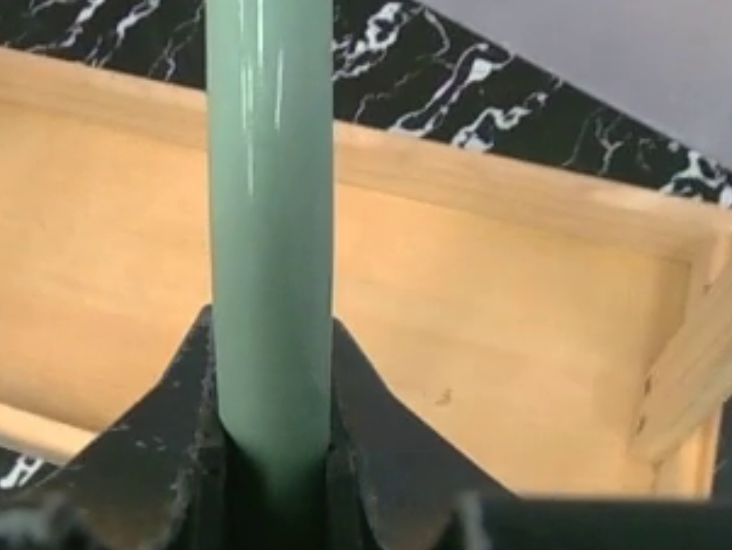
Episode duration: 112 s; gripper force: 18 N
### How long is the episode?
The episode lasts 112 s.

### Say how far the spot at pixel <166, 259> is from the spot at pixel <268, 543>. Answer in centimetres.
50.9

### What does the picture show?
A dark gripper holds a glossy green cylindrical object above a light wooden tray on a black and white marbled surface.

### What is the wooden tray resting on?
The wooden tray is on a black surface with white marbled veins.

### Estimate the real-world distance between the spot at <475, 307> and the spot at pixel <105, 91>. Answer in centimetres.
27.2

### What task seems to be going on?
Picking up or placing an object

